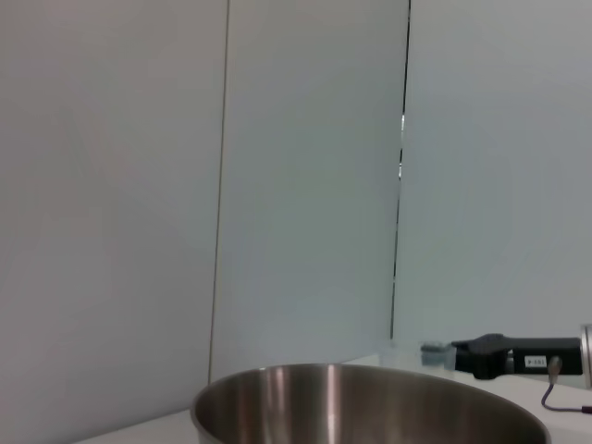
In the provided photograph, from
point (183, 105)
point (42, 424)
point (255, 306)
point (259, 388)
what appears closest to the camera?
point (259, 388)

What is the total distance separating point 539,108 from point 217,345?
60.7 centimetres

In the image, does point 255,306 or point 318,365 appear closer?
point 318,365

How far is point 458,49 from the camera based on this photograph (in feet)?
3.184

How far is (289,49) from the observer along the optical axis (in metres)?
0.758

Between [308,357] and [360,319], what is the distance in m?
0.146

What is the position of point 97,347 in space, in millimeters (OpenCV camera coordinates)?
(-187, 120, 553)

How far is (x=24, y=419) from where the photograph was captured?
1.645 ft

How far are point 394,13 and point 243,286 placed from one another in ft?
1.852

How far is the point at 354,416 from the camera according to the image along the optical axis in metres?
0.469

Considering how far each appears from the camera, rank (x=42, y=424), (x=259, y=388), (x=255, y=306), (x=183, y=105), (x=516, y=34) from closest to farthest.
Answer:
(x=259, y=388)
(x=42, y=424)
(x=183, y=105)
(x=255, y=306)
(x=516, y=34)

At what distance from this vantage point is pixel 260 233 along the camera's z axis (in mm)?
730

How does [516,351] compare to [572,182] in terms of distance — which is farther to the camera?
[572,182]

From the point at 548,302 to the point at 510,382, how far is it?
0.449ft

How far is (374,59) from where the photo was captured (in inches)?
36.48

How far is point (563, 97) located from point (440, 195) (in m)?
0.240

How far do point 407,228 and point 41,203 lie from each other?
675 mm

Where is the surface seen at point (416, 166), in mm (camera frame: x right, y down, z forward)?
(228, -105, 1013)

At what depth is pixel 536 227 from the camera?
2.877 ft

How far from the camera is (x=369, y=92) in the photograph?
921 mm

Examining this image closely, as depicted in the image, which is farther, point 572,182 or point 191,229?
point 572,182

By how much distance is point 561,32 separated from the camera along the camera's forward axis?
86.4cm

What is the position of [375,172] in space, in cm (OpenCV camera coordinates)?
(14.4, -8.8, 95.0)
